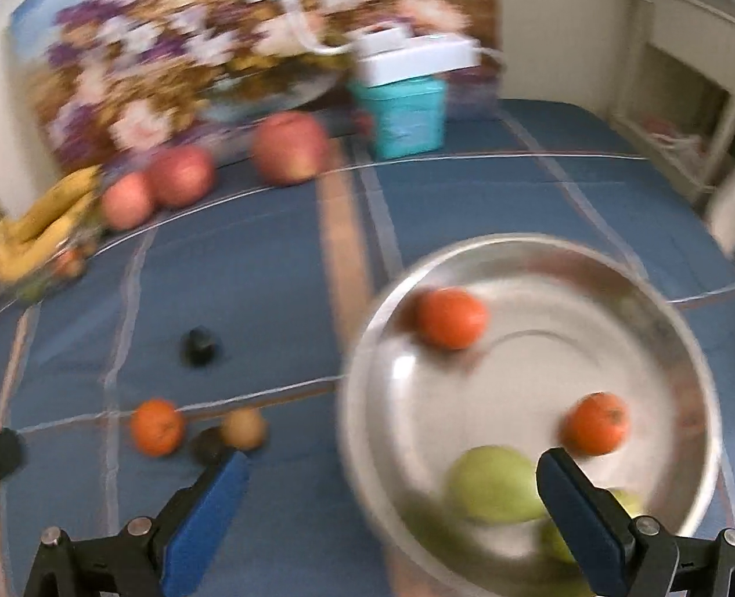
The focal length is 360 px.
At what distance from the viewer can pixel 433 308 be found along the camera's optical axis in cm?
19.8

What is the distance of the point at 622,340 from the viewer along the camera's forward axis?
0.20m

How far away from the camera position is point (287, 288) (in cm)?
25.1

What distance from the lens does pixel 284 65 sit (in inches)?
12.73

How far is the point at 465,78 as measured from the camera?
1.159 feet

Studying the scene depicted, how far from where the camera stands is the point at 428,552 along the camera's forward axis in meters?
0.12

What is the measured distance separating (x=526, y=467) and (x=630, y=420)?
96 mm

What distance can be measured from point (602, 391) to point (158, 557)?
23.4 cm

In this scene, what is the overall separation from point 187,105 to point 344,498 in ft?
1.37

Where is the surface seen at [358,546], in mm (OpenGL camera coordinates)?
(-6, -125, -149)

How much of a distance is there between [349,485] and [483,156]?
32.8cm

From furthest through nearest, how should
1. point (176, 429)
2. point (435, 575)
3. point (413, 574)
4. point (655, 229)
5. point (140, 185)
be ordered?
1. point (140, 185)
2. point (655, 229)
3. point (176, 429)
4. point (413, 574)
5. point (435, 575)

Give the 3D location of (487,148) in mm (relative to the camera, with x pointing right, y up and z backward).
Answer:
(126, 167, -348)

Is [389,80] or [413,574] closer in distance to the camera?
[413,574]

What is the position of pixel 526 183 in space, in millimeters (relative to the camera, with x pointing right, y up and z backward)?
(148, 115, -305)

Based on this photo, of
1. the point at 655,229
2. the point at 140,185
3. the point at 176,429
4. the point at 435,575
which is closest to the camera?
the point at 435,575

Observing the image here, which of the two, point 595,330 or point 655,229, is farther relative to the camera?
point 655,229

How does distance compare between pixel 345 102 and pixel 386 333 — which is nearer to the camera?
pixel 386 333

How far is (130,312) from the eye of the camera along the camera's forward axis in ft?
0.87

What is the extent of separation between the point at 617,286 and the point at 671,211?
0.20 metres

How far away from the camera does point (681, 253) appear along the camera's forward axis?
0.796 feet

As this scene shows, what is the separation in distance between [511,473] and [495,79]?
423 millimetres

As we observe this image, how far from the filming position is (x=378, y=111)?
30.2 cm
